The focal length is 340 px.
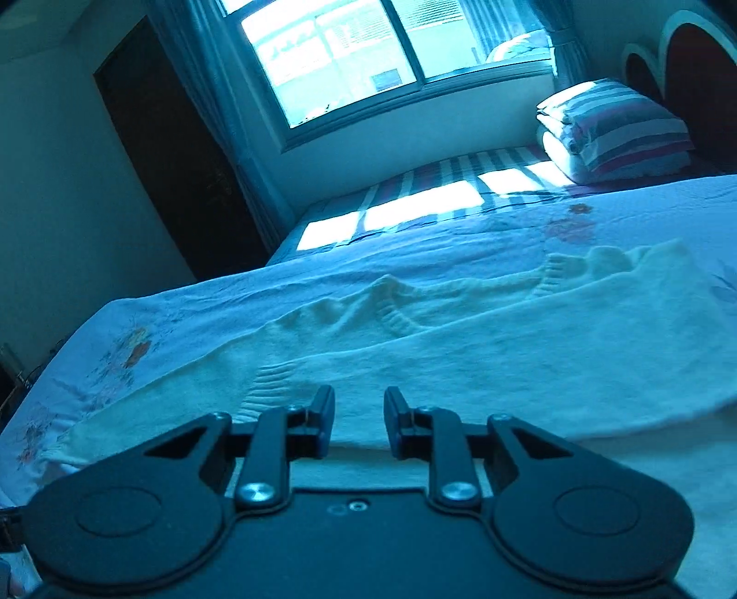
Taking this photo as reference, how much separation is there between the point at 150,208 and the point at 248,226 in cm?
97.2

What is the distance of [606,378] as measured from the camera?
15.1cm

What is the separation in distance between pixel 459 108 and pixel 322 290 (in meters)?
1.602

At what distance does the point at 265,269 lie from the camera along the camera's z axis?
49.6cm

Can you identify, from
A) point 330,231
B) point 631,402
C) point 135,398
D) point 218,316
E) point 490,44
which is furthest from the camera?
point 490,44

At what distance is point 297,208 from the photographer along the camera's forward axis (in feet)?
6.584

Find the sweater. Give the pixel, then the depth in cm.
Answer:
(530, 358), 18.8 cm

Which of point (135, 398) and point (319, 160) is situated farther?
point (319, 160)

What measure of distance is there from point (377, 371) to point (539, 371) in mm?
106

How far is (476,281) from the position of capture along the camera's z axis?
27.2cm

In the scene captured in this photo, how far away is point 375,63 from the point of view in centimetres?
151.6

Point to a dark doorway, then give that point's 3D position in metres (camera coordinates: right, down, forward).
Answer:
[175, 150], at (-1.287, -1.140, 1.928)

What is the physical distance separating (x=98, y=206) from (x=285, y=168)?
1463mm

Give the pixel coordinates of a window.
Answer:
(332,54)

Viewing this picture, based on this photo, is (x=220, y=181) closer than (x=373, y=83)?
No

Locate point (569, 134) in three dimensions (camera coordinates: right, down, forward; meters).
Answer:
(0.727, -0.639, 0.932)

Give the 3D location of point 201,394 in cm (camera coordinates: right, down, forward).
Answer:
(-15.9, 7.7, 31.0)

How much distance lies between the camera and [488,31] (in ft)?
6.593

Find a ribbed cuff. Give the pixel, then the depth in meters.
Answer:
(271,383), 0.272 meters

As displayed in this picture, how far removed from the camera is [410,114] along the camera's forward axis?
1560mm

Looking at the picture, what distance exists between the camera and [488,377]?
0.630 feet
